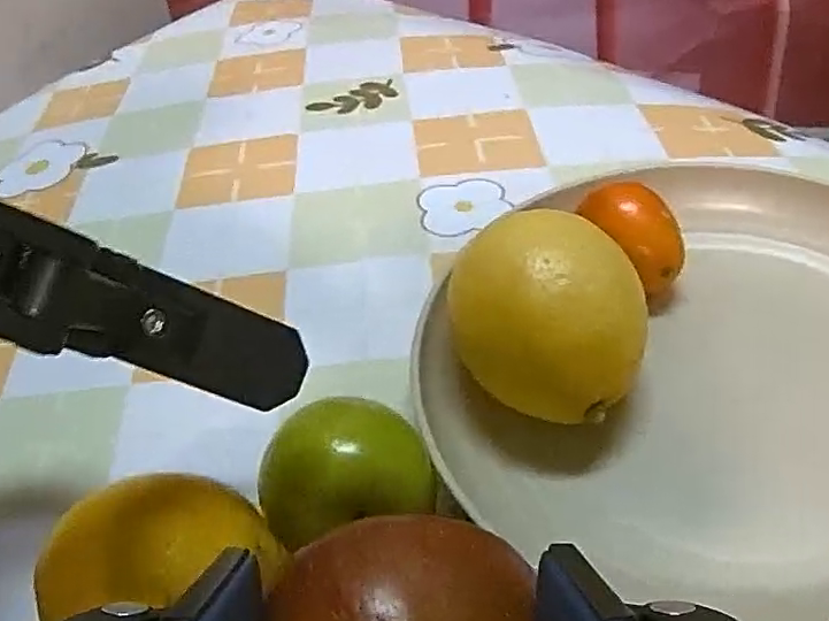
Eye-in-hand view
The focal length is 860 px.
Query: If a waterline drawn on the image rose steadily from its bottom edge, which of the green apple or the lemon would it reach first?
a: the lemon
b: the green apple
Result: b
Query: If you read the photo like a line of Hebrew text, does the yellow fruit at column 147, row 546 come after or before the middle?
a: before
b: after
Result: b
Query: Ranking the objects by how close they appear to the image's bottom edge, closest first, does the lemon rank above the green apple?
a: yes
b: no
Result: b
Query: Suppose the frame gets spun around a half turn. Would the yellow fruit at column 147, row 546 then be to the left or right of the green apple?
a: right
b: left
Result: a
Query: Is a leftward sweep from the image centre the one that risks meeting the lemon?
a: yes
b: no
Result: b
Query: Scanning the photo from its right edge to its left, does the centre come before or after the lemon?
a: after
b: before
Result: a
